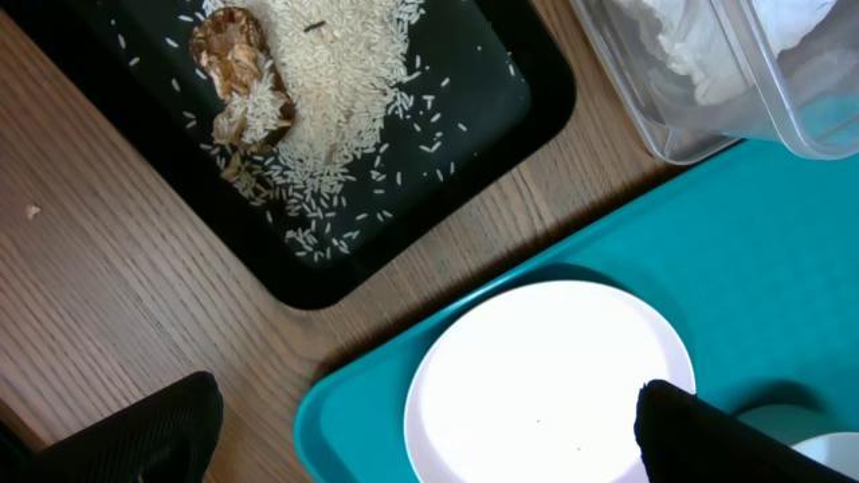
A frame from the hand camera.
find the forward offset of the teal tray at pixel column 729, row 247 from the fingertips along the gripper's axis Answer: 7.0 inches
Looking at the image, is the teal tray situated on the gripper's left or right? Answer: Right
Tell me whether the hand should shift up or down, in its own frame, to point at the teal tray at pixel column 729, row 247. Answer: Down
